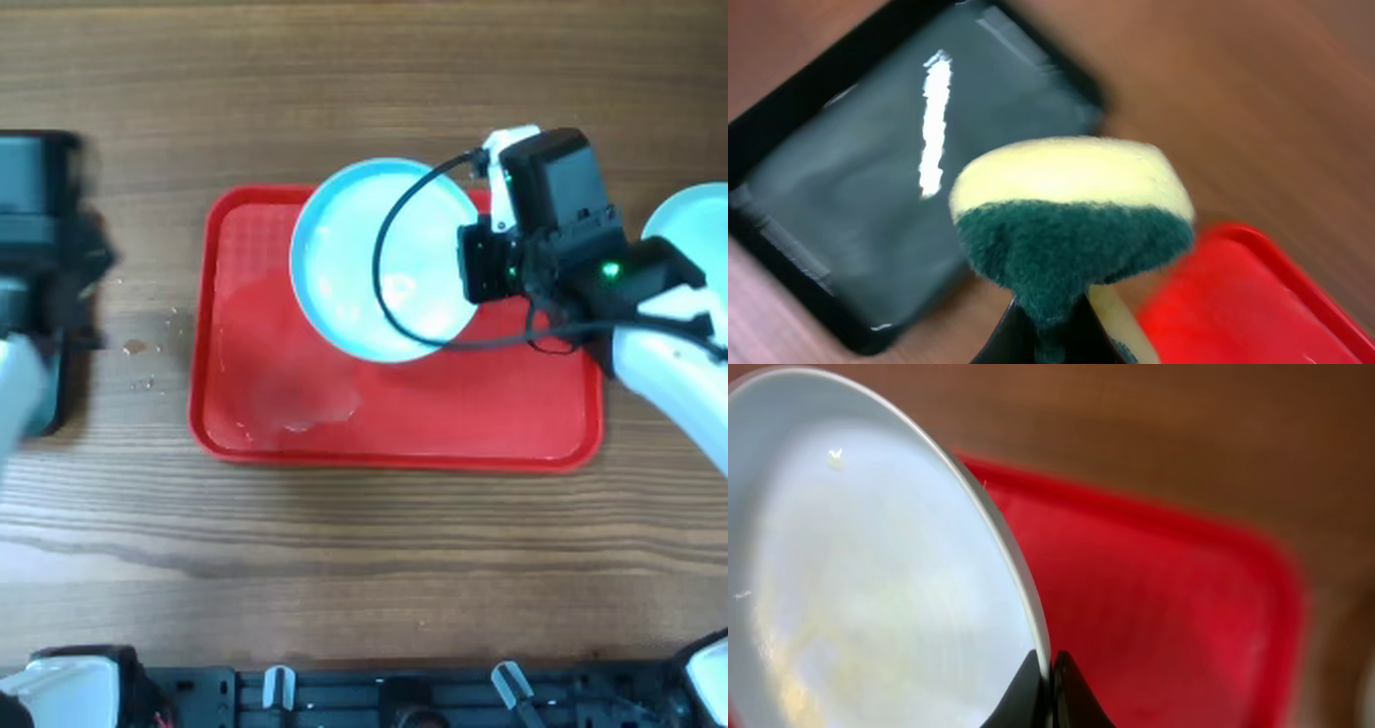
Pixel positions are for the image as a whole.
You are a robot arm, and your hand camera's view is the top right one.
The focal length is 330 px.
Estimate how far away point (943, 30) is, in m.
0.295
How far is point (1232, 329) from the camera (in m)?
0.285
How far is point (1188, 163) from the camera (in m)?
0.309
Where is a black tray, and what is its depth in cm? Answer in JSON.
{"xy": [840, 212], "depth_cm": 25.7}
